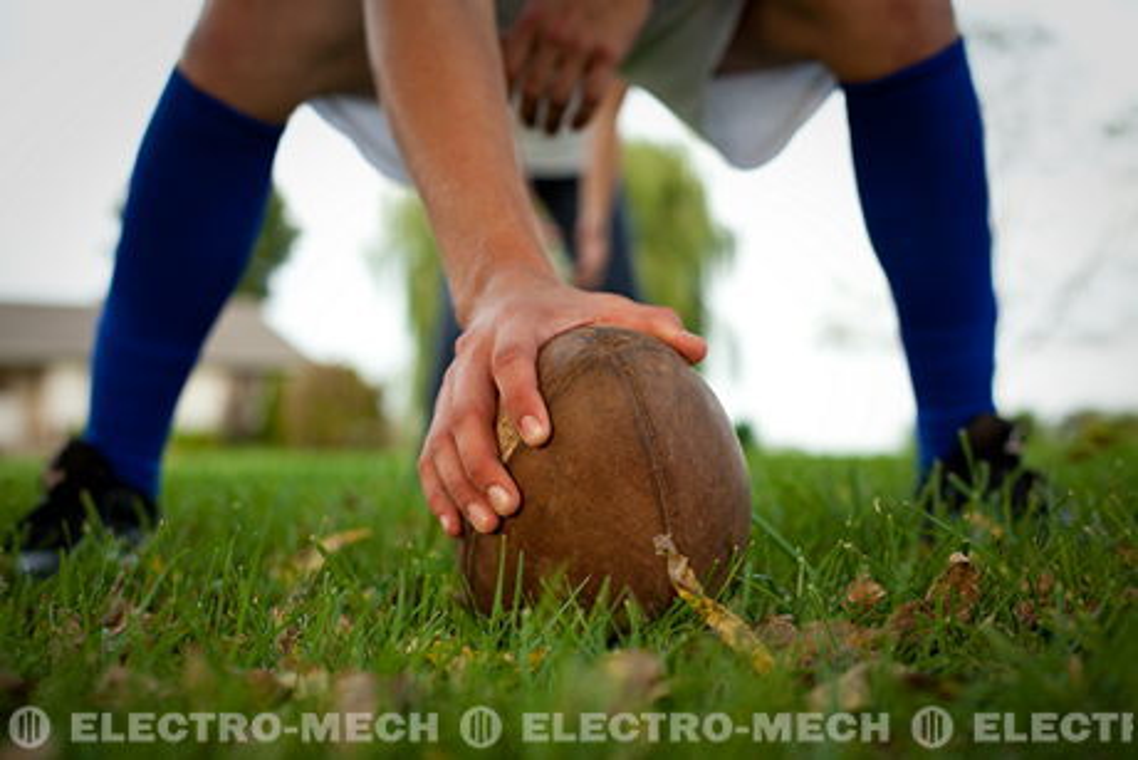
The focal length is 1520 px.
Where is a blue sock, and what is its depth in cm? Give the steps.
Location: (933, 233)
Endpoints: (914, 65), (948, 451)
Size in the image = sqrt((948 - 914)**2 + (451 - 65)**2) = 387 px
Real size ~ 35.6 cm
Distance = focal length * real size / size in the image = 1520 * 35.6 / 387 = 139.8 cm
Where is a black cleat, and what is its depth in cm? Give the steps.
Location: (985, 469)
Endpoints: (926, 476), (1042, 476)
Size in the image = 1042 - 926 = 116 px
Real size ~ 10.4 cm
Distance = focal length * real size / size in the image = 1520 * 10.4 / 116 = 136.3 cm
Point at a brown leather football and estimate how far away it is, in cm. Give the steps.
Location: (614, 479)
Endpoints: (488, 610), (688, 367)
Size in the image = sqrt((688 - 488)**2 + (610 - 367)**2) = 315 px
Real size ~ 21.2 cm
Distance = focal length * real size / size in the image = 1520 * 21.2 / 315 = 102.3 cm
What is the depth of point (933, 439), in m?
1.426
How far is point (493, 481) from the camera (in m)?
1.028
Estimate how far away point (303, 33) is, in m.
1.355
